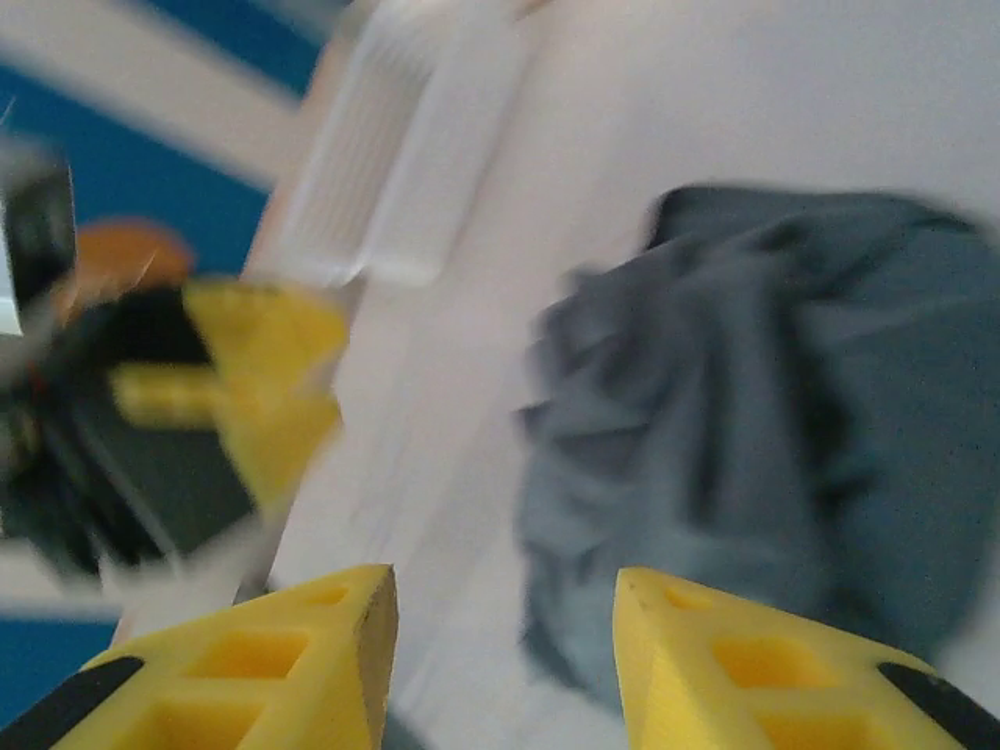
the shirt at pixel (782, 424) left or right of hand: Right.
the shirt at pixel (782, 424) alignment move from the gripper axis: Right by 0.108 m / down by 0.051 m.
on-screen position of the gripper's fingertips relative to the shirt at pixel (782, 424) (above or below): Below.
